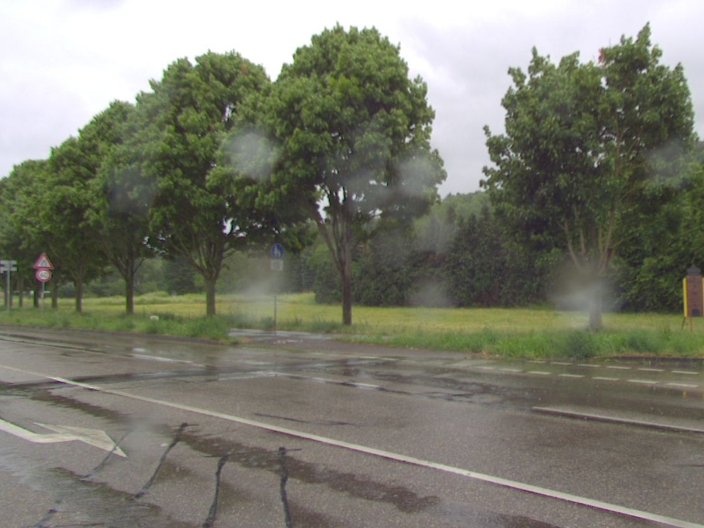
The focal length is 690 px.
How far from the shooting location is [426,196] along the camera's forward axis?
2358 cm

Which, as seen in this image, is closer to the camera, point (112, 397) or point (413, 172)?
point (112, 397)

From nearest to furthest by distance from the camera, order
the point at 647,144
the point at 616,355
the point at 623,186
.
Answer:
the point at 616,355
the point at 647,144
the point at 623,186

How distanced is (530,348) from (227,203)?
17268 millimetres

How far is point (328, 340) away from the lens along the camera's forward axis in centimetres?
2438

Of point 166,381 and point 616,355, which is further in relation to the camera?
point 616,355

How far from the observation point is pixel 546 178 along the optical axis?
2160cm

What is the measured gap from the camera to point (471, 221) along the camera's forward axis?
6137 centimetres

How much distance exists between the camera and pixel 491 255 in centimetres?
5841

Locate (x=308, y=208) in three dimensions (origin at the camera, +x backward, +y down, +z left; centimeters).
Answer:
(-2775, -211, 167)

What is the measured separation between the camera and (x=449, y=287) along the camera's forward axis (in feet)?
198

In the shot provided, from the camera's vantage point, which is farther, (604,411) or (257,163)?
(257,163)

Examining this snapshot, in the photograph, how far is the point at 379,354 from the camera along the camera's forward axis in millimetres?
18357

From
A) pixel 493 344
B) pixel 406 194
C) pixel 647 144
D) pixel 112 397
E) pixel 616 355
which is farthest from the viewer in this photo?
pixel 406 194

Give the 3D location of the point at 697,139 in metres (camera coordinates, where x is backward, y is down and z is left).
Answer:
(-20.30, -3.76, -10.62)

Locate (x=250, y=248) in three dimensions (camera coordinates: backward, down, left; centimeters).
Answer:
(-3253, -69, 457)

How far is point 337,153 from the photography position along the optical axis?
22916mm

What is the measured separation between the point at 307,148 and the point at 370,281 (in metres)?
47.8

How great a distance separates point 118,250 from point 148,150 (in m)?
12.1

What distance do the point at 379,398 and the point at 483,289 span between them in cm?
4870

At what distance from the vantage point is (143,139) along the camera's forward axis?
30480 mm

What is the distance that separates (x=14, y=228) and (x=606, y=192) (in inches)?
1623

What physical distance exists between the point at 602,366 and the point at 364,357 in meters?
7.36
